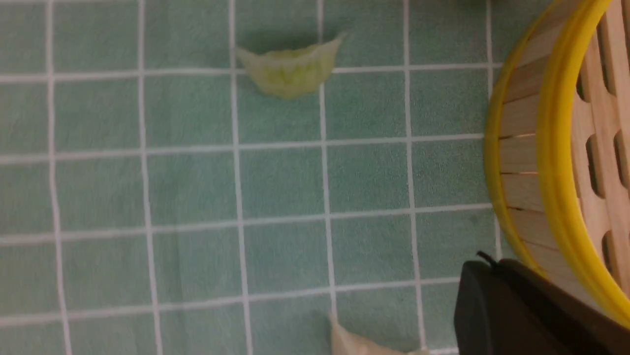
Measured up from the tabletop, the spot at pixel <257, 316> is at 0.000 metres.
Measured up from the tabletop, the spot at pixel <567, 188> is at 0.065 metres.
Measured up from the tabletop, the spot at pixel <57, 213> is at 0.000 metres.
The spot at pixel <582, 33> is 0.064 metres above the tabletop.
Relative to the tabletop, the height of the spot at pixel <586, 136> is 0.030 metres.
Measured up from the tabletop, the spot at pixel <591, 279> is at 0.061 metres.
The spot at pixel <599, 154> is 0.028 metres above the tabletop.
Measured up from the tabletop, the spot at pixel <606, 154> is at 0.027 metres.
